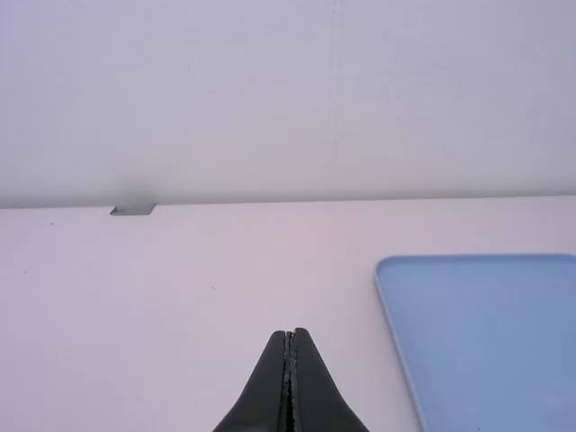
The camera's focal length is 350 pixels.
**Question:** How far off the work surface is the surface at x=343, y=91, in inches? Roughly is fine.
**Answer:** 7 in.

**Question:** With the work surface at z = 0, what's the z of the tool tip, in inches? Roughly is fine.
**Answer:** 8 in.

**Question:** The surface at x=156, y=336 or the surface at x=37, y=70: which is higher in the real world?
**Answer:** The surface at x=37, y=70.

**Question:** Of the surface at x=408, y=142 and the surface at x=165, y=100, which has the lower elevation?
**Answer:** The surface at x=408, y=142.

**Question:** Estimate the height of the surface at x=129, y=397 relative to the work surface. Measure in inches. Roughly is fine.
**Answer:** 0 in.

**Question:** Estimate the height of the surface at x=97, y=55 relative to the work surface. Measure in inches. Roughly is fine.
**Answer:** 9 in.

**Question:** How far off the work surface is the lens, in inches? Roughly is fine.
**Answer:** 11 in.

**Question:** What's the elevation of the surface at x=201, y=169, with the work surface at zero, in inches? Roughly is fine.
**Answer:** 2 in.

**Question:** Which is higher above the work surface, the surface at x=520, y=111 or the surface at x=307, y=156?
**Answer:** The surface at x=520, y=111.

